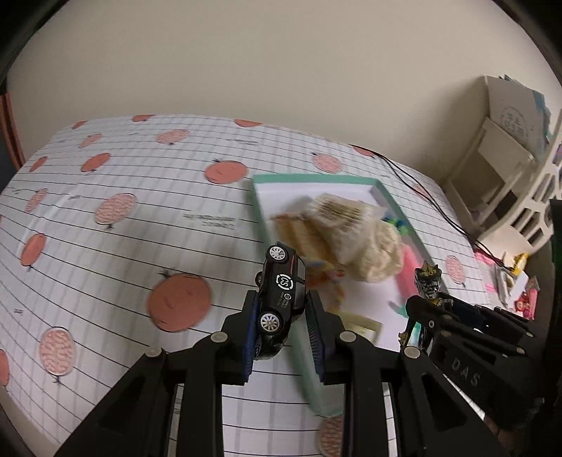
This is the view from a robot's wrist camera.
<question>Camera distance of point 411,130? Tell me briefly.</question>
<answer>Point 411,130 lies at roughly 17.7 inches from the camera.</answer>
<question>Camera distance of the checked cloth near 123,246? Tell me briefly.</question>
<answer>The checked cloth near 123,246 lies at roughly 8.4 inches from the camera.</answer>
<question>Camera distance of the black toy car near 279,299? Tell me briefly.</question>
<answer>The black toy car near 279,299 lies at roughly 4.3 inches from the camera.</answer>
